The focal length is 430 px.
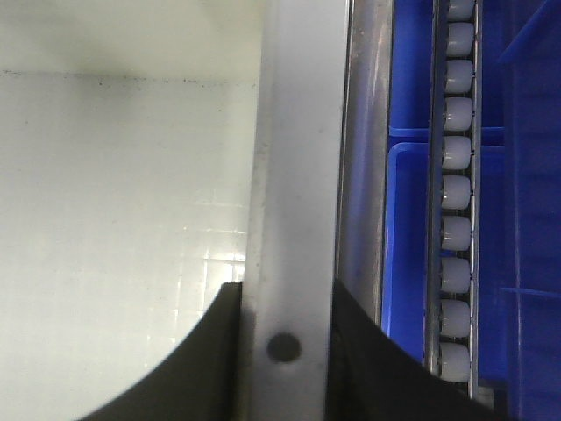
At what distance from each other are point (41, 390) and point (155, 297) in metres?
0.101

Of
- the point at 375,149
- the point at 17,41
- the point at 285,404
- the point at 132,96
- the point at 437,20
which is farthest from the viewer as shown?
the point at 437,20

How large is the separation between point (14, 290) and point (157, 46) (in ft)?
0.651

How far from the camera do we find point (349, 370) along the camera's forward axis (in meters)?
0.092

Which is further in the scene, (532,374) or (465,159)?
(465,159)

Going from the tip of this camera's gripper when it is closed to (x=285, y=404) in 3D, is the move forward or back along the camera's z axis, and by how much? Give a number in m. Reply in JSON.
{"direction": "back", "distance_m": 0.032}

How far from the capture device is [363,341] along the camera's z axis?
0.091 meters

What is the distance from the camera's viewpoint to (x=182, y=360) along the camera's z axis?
79 mm

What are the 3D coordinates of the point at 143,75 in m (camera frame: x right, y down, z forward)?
(-0.098, -0.085, 0.312)

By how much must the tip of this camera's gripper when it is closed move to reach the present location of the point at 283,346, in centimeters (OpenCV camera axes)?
(0.0, 0.2, -2.9)

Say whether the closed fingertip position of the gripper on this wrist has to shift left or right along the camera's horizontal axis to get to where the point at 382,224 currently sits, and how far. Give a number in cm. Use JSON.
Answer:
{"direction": "right", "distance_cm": 7.8}

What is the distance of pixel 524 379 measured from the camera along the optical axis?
1.070 feet

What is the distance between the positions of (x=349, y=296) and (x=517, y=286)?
0.286 meters

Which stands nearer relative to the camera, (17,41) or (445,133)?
(17,41)

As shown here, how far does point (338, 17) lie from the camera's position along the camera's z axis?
0.336 feet

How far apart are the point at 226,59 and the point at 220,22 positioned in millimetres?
43

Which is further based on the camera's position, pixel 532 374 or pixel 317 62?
pixel 532 374

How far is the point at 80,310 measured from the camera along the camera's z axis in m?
0.304

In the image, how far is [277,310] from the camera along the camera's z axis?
0.093 meters

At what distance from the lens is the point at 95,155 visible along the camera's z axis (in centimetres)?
31.5

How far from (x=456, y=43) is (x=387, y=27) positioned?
139mm

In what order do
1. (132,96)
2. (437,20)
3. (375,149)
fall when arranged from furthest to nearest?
(437,20) > (375,149) > (132,96)

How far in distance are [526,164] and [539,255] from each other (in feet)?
0.264

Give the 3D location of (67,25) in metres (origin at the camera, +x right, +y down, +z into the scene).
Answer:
(-0.121, -0.096, 0.250)

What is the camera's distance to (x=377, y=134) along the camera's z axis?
1.215ft

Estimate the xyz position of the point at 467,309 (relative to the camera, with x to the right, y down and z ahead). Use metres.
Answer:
(0.154, 0.095, 0.365)

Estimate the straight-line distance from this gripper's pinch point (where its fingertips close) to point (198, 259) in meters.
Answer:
0.191
